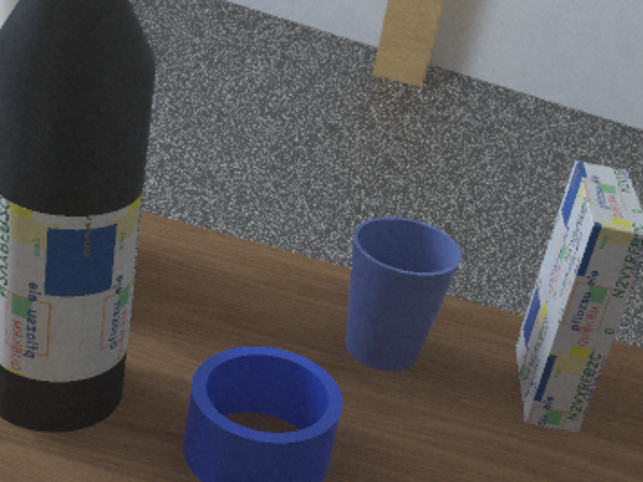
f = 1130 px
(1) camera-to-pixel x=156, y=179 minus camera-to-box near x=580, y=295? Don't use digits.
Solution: One hundred ninety-nine centimetres
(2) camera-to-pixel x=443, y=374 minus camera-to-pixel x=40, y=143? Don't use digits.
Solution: Twenty-two centimetres
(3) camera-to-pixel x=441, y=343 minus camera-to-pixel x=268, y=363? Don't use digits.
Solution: Thirteen centimetres
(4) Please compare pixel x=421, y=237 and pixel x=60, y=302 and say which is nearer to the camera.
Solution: Pixel x=60, y=302
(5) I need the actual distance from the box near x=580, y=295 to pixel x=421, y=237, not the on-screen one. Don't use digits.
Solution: Fourteen centimetres
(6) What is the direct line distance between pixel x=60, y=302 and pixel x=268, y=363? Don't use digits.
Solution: Fifteen centimetres
